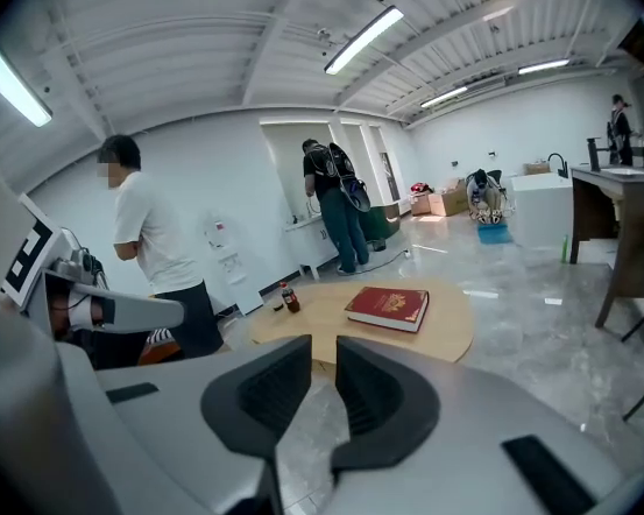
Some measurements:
Tell me the distance from the viewpoint to the surface at 262,286. I need it in metres.
=> 2.54 m
What is the distance between the camera and the surface at 213,255 in metres?
=> 1.86 m
Pick the farther one: the surface at 453,209 or the surface at 178,147.
=> The surface at 453,209
Judging from the image, how far is the surface at 178,147 from the surface at 330,113 in metres?
=> 2.91 m
If you measured straight from the surface at 469,249 to the surface at 453,209 with a ruler, what would you get in metres?
=> 1.94 m
